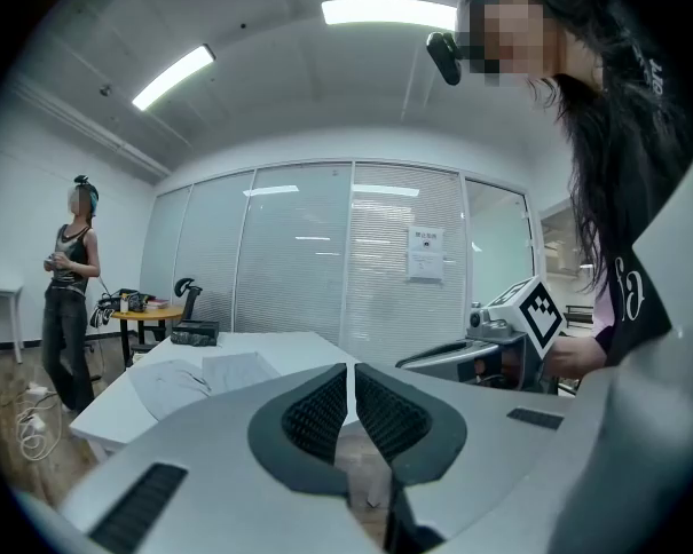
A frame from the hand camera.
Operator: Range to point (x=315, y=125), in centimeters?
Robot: 160.1cm
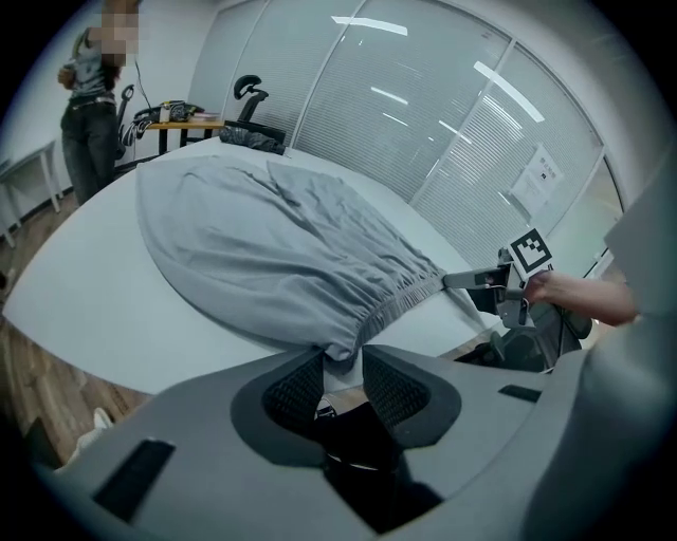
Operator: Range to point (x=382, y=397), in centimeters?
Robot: 7.4cm
